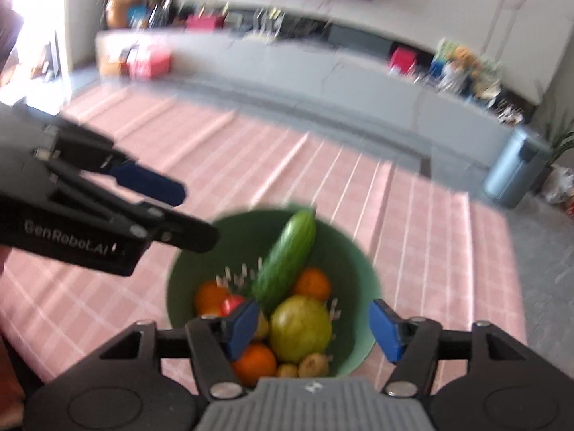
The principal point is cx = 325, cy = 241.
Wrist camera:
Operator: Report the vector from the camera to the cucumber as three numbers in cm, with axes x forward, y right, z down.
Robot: 28.8, -2.9, 2.8
